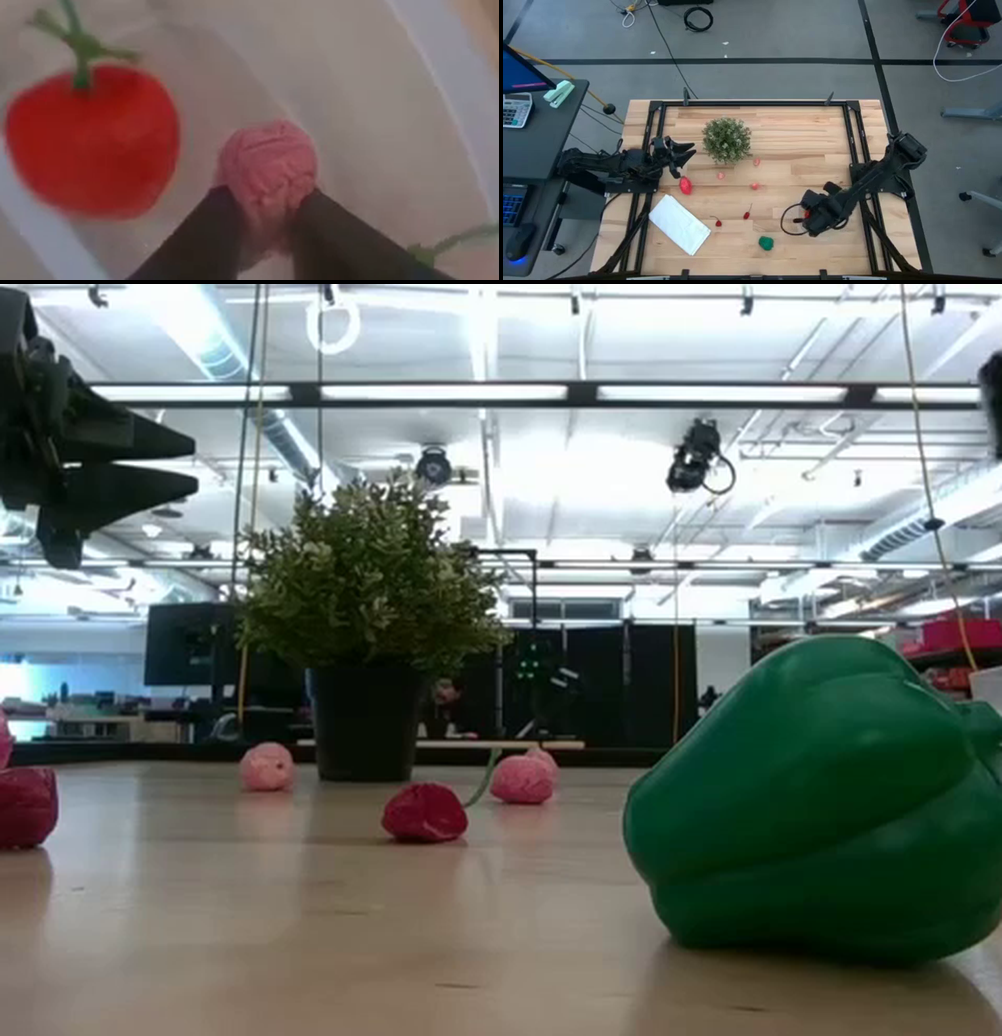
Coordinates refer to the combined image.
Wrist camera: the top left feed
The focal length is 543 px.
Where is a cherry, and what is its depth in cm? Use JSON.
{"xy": [91, 139], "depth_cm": 13.2}
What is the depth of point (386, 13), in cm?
16.4
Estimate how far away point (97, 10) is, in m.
0.152
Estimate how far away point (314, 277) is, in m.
0.084
